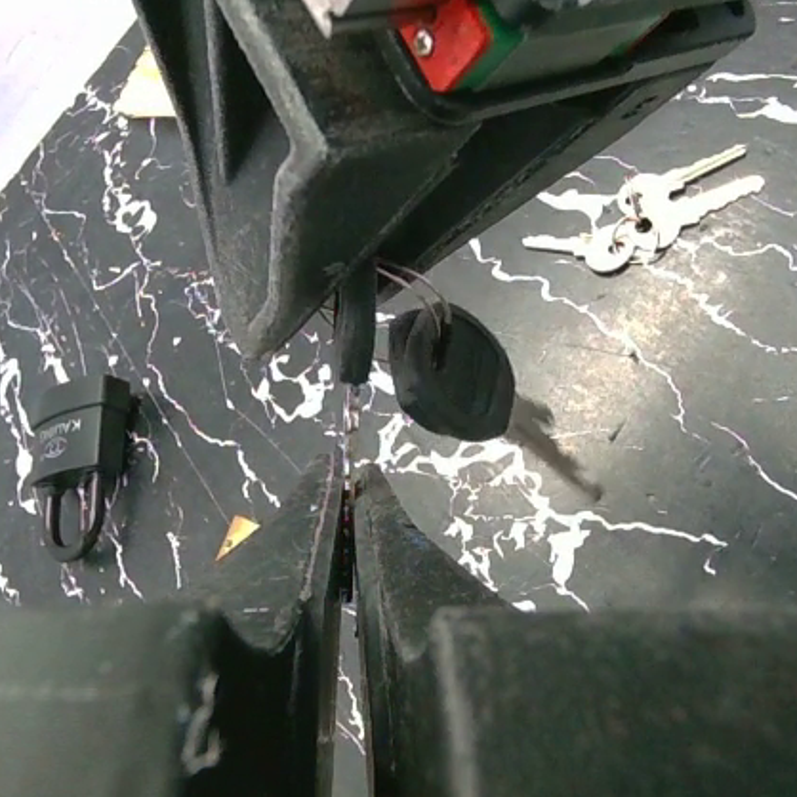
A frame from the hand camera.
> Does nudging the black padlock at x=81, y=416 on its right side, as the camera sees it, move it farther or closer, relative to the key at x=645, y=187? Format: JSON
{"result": "farther"}
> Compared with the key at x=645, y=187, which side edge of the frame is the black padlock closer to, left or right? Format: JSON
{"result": "left"}
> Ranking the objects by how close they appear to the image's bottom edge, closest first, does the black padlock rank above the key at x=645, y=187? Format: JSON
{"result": "yes"}
